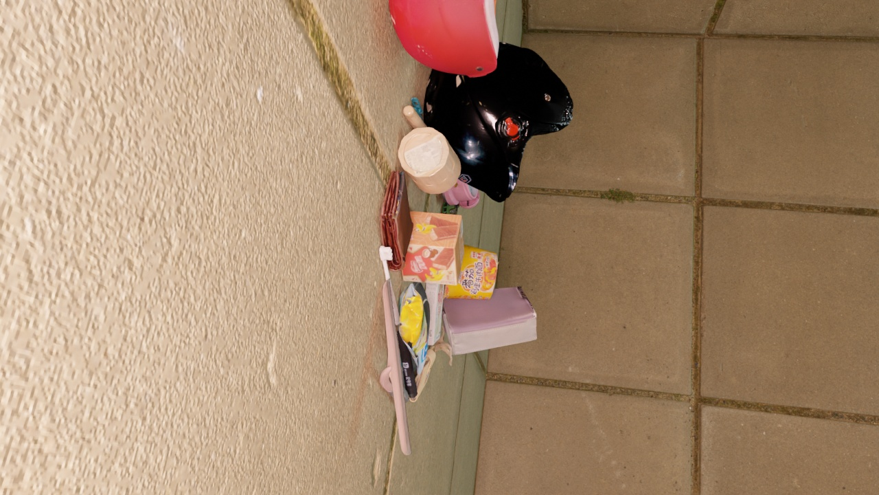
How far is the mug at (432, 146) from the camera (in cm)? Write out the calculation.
Edges: (403, 109), (459, 174)
Actual span across the line of sight ≈ 13.8 cm
Apparent span = √((459 - 403)² + (174 - 109)²) = 86 px
Focal length ≈ 630 px
Distance from the camera = focal length × actual span / apparent span = 630 × 13.8 / 86 = 101.1 cm
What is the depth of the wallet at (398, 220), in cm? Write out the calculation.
Edges: (393, 170), (399, 270)
Actual span across the line of sight ≈ 14.8 cm
Apparent span = √((399 - 393)² + (270 - 170)²) = 100 px
Distance from the camera = focal length × actual span / apparent span = 630 × 14.8 / 100 = 93.2 cm
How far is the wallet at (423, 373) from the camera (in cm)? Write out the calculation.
Edges: (432, 347), (413, 402)
Actual span across the line of sight ≈ 11.4 cm
Apparent span = √((432 - 413)² + (402 - 347)²) = 58 px
Distance from the camera = focal length × actual span / apparent span = 630 × 11.4 / 58 = 123.8 cm
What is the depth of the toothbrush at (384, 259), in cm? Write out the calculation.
Edges: (384, 246), (396, 325)
Actual span across the line of sight ≈ 12.1 cm
Apparent span = √((396 - 384)² + (325 - 246)²) = 80 px
Distance from the camera = focal length × actual span / apparent span = 630 × 12.1 / 80 = 95.3 cm
